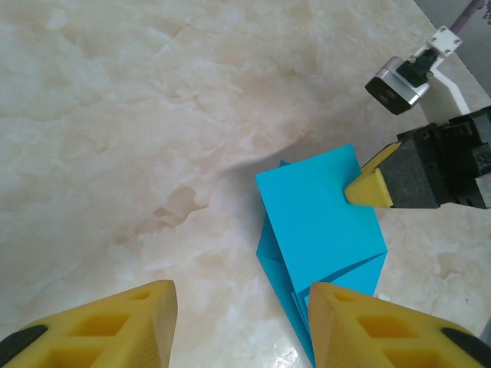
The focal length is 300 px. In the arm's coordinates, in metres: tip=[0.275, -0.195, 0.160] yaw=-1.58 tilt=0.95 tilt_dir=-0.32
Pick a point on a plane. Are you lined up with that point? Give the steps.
Plane: pixel (318, 231)
Going straight down, the gripper lands at: (163, 312)
Gap right in the image ≈ 0.115 m
Gap up in the image ≈ 0.064 m
Image right, in the arm's axes = (cos(yaw), sin(yaw)) = (cos(-1.58), sin(-1.58)) = (-0.009, -1.000)
Image up, in the arm's axes = (-sin(yaw), cos(yaw)) = (1.000, -0.009)
Move = gap right × image right + gap up × image up = 0.115 × (-0.009, -1.000) + 0.064 × (1.000, -0.009) = (0.063, -0.116) m
New position = tip + move = (0.275, -0.195) + (0.063, -0.116) = (0.338, -0.311) m
Length of the move = √(0.063² + (-0.116)²) = 0.132 m
Lined up (within 0.02 m)? 0.132 ≥ 0.02, so no
